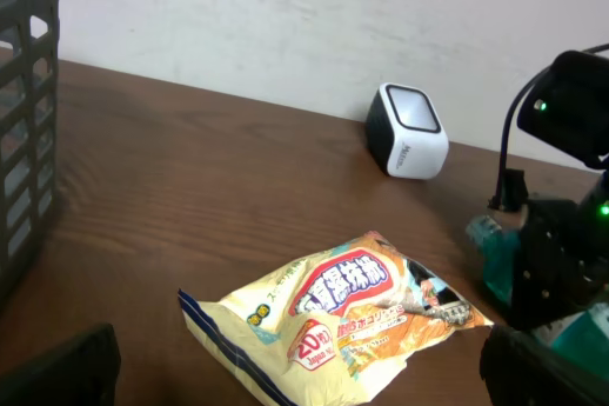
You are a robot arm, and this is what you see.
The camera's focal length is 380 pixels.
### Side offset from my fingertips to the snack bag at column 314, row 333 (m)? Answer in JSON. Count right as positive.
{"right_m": 0.011}

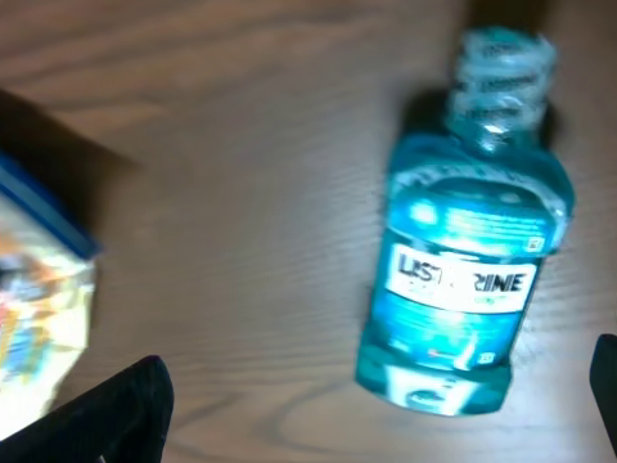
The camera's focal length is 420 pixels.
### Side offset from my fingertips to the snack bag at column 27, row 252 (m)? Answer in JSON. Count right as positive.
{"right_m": -0.146}

